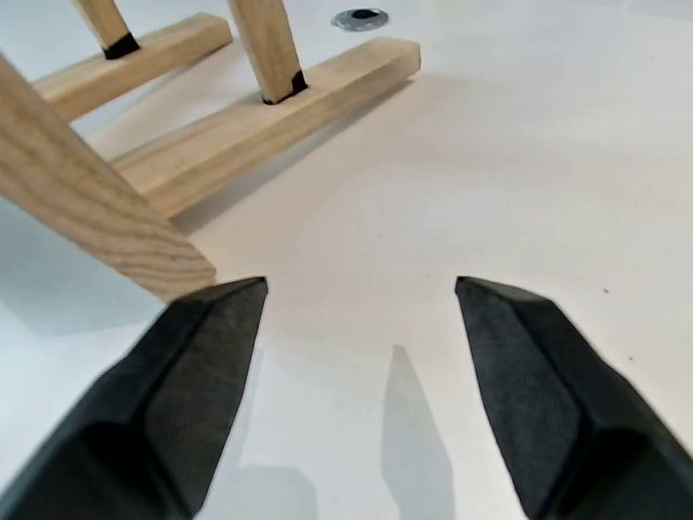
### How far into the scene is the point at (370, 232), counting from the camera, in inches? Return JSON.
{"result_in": 6.7}

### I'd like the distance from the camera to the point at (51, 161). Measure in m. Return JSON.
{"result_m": 0.093}

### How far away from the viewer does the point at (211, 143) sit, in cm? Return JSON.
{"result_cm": 16.9}

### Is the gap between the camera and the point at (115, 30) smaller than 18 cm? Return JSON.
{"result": false}

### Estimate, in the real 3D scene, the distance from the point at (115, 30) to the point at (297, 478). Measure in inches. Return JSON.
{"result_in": 13.3}

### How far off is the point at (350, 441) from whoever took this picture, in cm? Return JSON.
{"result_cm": 11.5}

